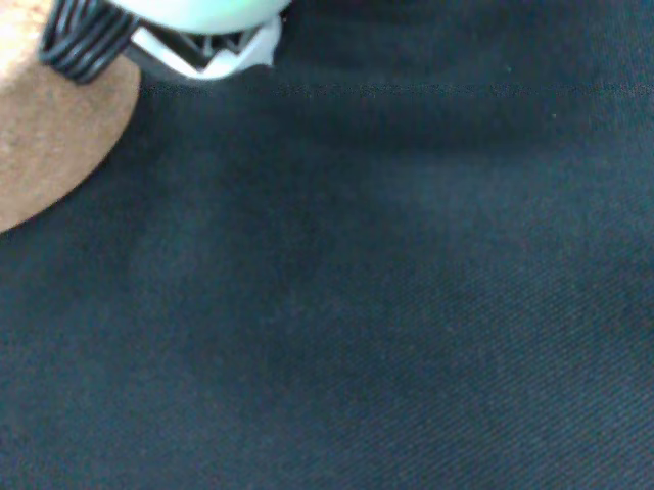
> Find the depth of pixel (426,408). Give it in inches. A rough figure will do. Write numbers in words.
four inches
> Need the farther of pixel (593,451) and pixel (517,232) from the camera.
pixel (517,232)
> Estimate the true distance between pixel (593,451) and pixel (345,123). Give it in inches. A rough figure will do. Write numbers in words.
three inches
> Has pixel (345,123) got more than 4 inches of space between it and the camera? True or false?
true
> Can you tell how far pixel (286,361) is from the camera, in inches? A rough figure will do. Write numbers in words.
four inches
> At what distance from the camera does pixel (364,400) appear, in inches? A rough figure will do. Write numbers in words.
four inches
